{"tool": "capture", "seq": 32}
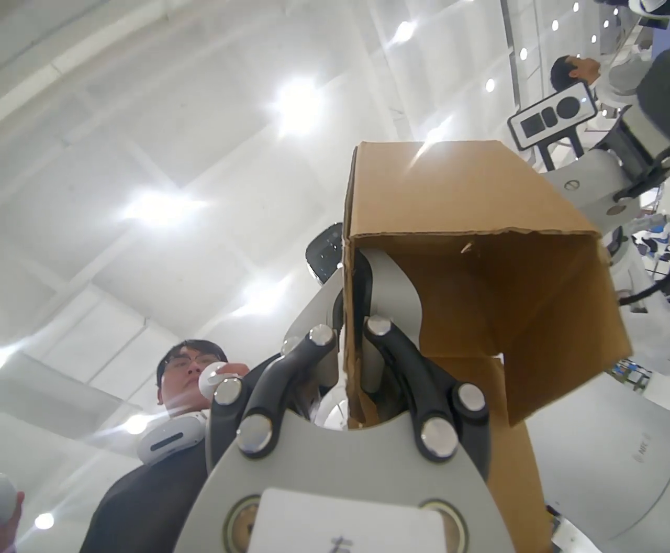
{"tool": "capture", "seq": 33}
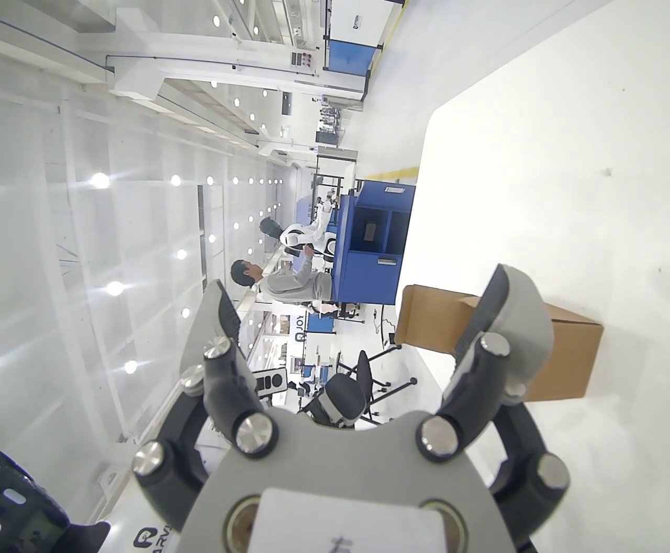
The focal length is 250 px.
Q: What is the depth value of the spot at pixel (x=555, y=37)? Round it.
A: Looks like 1 foot.
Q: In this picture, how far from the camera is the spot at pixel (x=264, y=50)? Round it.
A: Depth: 13 feet.
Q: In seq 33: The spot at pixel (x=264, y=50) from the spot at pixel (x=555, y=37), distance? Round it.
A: It's about 18 feet.
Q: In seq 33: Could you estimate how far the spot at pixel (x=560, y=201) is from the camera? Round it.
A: Around 1 foot.
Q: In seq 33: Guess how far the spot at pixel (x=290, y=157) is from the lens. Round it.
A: It's 22 feet away.
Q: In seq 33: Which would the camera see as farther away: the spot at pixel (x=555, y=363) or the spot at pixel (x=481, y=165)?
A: The farther one is the spot at pixel (x=481, y=165).
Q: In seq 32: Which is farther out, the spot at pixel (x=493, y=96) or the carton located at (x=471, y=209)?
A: The spot at pixel (x=493, y=96), it's more distant.
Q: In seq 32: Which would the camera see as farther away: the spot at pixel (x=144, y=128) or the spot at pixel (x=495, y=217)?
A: The more distant is the spot at pixel (x=144, y=128).
